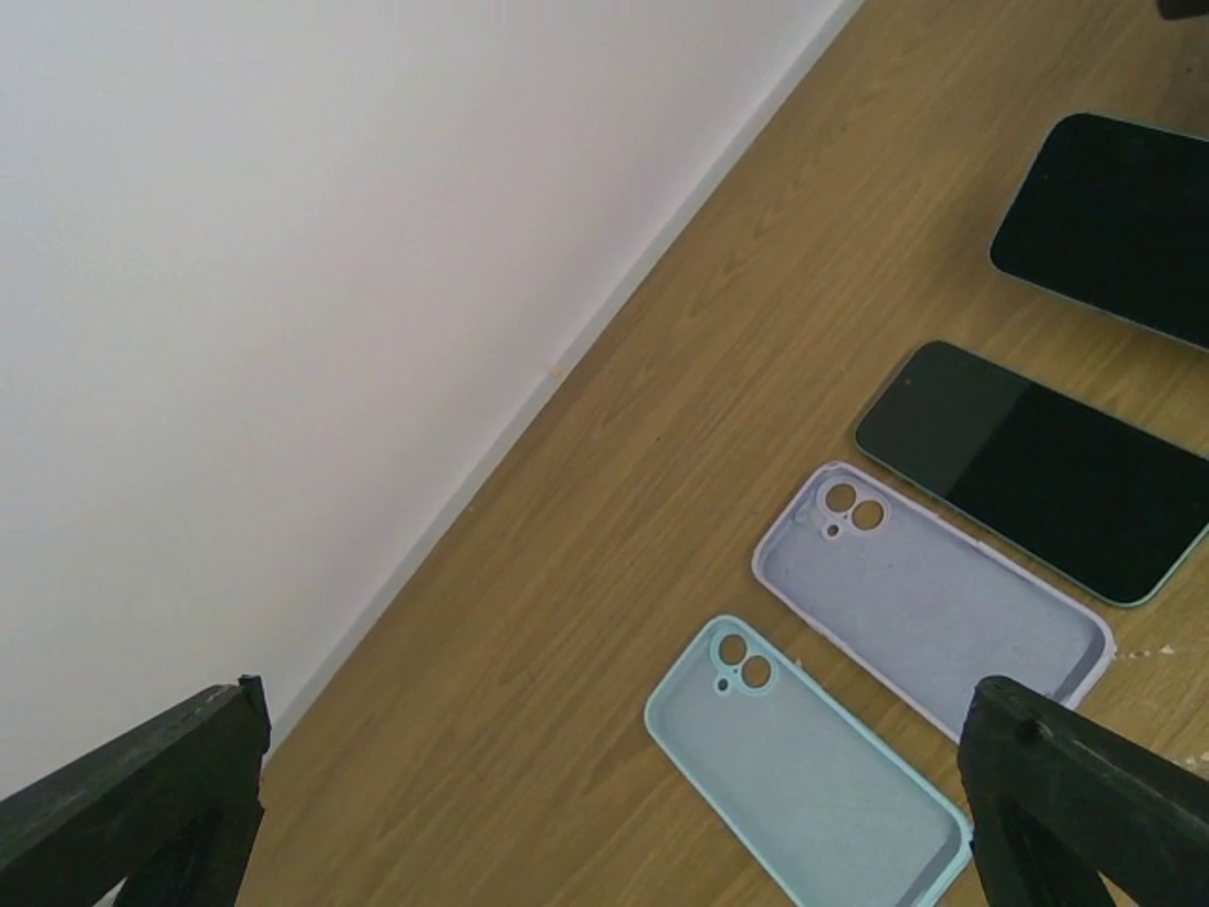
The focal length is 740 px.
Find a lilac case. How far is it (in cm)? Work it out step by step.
Pixel: (934, 613)
Endpoints: (882, 681), (976, 541)
Span in pixels = sqrt((976 - 882)^2 + (681 - 541)^2) = 169 px
True span: about 7.7 cm
Distance = focal length * true span / span in pixels = 740 * 7.7 / 169 = 33.7 cm
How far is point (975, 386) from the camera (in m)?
0.360
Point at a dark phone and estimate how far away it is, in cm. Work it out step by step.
Pixel: (1102, 499)
Endpoints: (898, 374), (1189, 549)
Span in pixels = sqrt((1189 - 898)^2 + (549 - 374)^2) = 340 px
True span: about 14.4 cm
Distance = focal length * true span / span in pixels = 740 * 14.4 / 340 = 31.3 cm
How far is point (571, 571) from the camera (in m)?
0.463
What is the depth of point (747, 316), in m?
0.466
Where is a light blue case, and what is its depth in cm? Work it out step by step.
Pixel: (824, 804)
Endpoints: (746, 846), (857, 722)
Span in pixels = sqrt((857 - 746)^2 + (846 - 722)^2) = 166 px
True span: about 7.8 cm
Distance = focal length * true span / span in pixels = 740 * 7.8 / 166 = 34.8 cm
